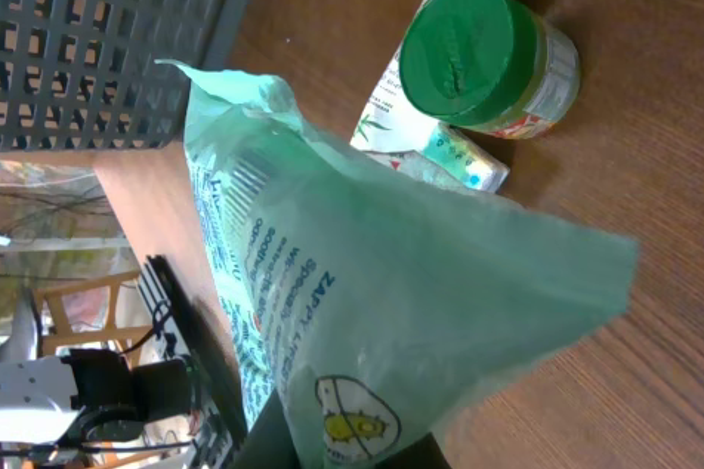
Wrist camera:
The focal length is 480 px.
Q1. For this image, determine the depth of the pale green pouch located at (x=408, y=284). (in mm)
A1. Approximately 70 mm.

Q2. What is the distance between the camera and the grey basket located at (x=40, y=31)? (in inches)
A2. Approximately 16 in.

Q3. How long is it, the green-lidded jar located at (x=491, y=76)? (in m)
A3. Approximately 0.10 m.

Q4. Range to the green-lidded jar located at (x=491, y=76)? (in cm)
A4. Approximately 22 cm.

